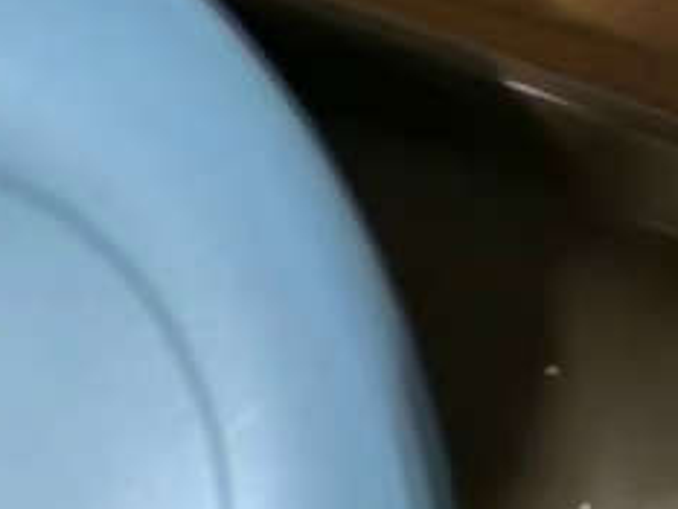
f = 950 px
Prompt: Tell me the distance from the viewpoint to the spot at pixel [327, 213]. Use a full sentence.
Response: The spot at pixel [327, 213] sits 10.5 centimeters from the camera.

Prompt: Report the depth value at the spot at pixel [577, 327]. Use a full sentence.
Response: The spot at pixel [577, 327] is at a depth of 14.1 centimeters.

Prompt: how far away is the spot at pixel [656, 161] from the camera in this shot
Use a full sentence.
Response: The distance from the camera to the spot at pixel [656, 161] is 13.3 centimeters.

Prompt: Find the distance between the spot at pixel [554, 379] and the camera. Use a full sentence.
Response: The distance from the camera to the spot at pixel [554, 379] is 14.2 centimeters.

